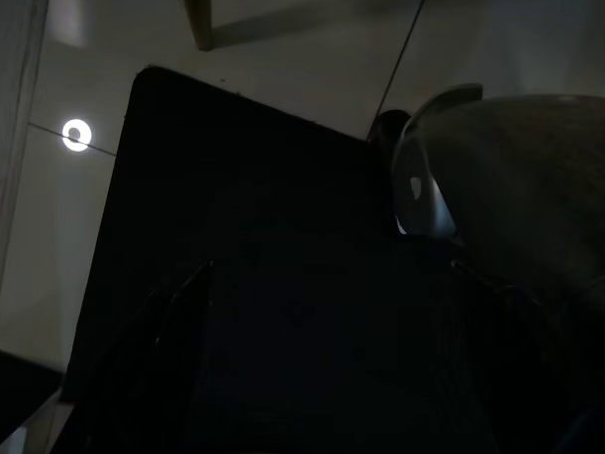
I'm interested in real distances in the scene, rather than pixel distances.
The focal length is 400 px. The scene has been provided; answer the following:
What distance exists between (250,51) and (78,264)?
0.427 meters

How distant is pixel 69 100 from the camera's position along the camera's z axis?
58.2cm

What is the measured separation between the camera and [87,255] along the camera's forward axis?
63.0 centimetres

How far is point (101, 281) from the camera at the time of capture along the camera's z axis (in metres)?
0.630

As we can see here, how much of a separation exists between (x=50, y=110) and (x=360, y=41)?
1.523 ft

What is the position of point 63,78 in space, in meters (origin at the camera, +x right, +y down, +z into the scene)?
(-0.348, -0.216, 0.576)

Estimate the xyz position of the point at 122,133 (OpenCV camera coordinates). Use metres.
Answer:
(-0.264, -0.137, 0.582)

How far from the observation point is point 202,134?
1.878 feet

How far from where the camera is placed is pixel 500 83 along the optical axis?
55.6cm

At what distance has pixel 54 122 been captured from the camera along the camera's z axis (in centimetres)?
59.0

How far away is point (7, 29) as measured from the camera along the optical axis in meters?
0.564

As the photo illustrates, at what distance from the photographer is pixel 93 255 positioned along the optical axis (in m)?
0.627

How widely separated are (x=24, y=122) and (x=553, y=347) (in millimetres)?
723

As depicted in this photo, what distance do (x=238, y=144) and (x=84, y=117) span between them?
0.769 feet

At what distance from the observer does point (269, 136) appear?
0.570 metres

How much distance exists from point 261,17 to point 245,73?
3.07 inches

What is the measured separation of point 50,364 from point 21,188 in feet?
1.009

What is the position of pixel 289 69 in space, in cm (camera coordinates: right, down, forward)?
(-1.8, -22.0, 56.0)
